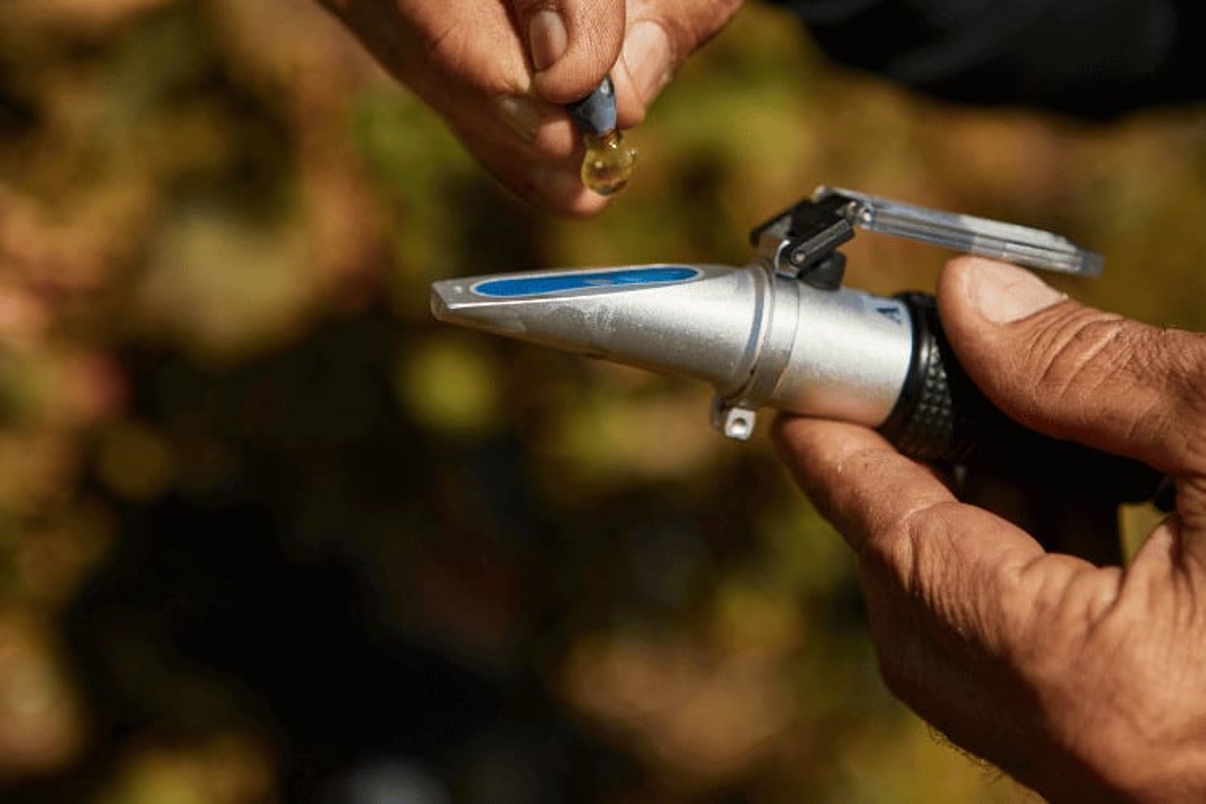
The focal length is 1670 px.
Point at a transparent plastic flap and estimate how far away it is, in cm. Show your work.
Pixel: (968, 232)
Edge pixels: (814, 196), (1100, 264)
Size in the image = sqrt((1100 - 814)^2 + (264 - 196)^2) = 294 px
True size: about 6.1 cm
Distance = focal length * true size / size in the image = 1670 * 6.1 / 294 = 34.6 cm
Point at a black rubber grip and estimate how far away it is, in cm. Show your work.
Pixel: (989, 431)
Edge pixels: (906, 380), (1147, 499)
Size in the image = sqrt((1147 - 906)^2 + (499 - 380)^2) = 269 px
True size: about 5.5 cm
Distance = focal length * true size / size in the image = 1670 * 5.5 / 269 = 34.1 cm
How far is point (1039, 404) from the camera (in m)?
0.321
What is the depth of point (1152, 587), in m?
0.300
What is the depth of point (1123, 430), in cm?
31.1
